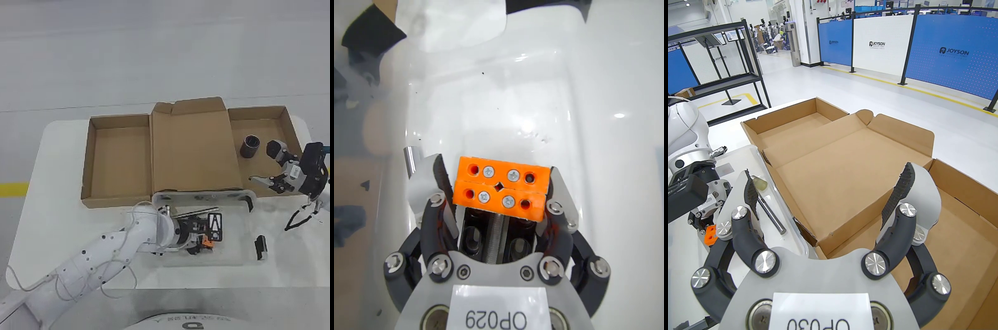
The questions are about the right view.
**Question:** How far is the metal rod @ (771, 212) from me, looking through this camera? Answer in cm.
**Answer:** About 31.7 cm.

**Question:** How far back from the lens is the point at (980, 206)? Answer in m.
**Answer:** About 0.299 m.

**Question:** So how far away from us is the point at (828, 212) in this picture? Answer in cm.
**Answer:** About 26.2 cm.

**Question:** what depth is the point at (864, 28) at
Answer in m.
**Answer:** About 2.950 m.

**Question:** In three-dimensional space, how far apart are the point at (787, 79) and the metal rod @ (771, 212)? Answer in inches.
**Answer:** About 157.7 in.

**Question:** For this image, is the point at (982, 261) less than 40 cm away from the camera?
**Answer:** Yes.

